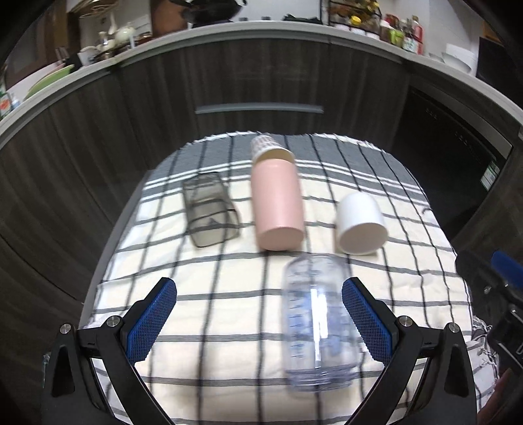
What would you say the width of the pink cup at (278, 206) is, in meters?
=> 0.061 meters
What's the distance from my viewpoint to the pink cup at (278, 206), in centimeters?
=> 23.0 centimeters
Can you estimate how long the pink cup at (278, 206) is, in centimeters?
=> 12.1 centimeters
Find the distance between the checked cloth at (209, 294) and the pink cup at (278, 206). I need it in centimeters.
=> 13.1 centimeters
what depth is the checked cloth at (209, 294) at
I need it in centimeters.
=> 22.0 centimeters
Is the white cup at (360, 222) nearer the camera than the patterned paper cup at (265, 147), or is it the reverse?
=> the white cup
